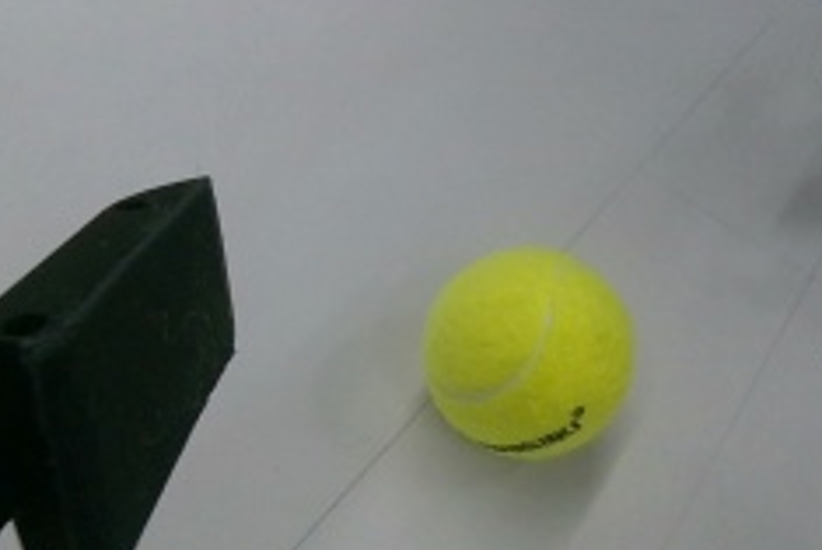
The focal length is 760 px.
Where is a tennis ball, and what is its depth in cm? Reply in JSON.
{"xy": [529, 331], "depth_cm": 21.5}
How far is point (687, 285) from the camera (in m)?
0.323
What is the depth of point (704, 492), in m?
0.265
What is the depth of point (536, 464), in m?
0.257
